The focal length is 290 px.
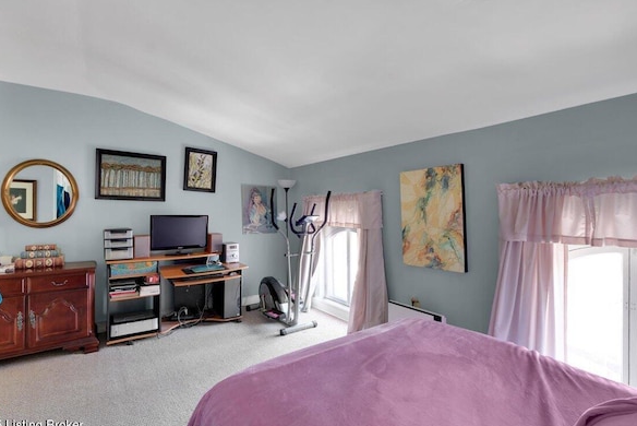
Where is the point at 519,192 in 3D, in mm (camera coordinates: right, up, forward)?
(1490, 150, 2206)

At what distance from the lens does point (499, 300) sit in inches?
89.7

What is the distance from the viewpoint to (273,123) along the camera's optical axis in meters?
3.26

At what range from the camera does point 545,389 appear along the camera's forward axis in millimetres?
1287

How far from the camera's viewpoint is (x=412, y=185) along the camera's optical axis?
2994 millimetres

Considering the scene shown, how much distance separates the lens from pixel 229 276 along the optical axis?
3.71 metres

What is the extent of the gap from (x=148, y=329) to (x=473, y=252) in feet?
11.3

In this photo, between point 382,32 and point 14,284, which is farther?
point 14,284

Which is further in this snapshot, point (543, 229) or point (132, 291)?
point (132, 291)

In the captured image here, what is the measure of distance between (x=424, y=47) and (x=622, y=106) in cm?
127

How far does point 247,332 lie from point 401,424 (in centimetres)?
275

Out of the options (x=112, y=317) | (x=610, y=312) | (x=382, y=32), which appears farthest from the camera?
(x=112, y=317)

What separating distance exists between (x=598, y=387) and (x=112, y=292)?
3.85 meters

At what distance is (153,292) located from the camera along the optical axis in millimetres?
3216

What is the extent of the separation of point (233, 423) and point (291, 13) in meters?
1.98

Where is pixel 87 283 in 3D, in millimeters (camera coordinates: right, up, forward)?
(-2340, -712, 2870)

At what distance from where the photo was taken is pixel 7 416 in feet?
6.30

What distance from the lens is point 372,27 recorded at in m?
1.64

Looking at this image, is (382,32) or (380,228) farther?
(380,228)

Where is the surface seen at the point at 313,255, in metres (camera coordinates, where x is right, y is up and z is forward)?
(-0.08, -0.62, 4.31)

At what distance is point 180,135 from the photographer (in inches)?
153

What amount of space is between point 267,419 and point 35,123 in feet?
12.6

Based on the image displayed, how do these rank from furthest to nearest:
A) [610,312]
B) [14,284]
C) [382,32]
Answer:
[14,284], [610,312], [382,32]
